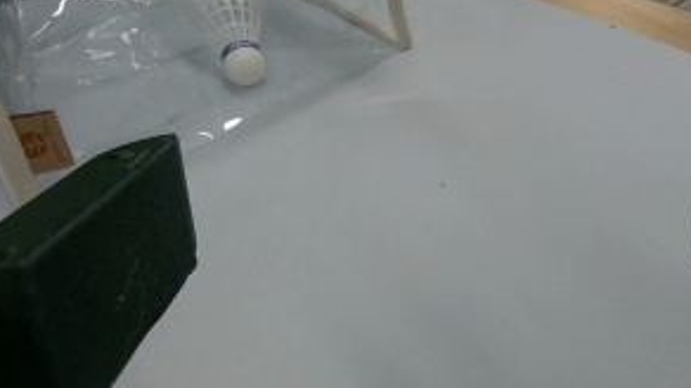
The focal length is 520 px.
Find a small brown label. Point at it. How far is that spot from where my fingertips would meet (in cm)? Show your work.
Where the fingertips would meet: pixel (449, 190), depth ≈ 11.2 cm
Small brown label: pixel (41, 140), depth ≈ 23.8 cm
Ahead = object depth − fingertip depth = 23.8 − 11.2 = 12.6 cm
Right of the fingertips ≈ -18.0 cm
Down from the fingertips ≈ -1.6 cm
Total distance = √(ahead² + right² + down²) = √(12.6² + (-18.0)² + (-1.6)²) = 22.0 cm
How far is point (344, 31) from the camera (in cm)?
38.5
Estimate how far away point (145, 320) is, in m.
0.075
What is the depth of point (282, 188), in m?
0.269
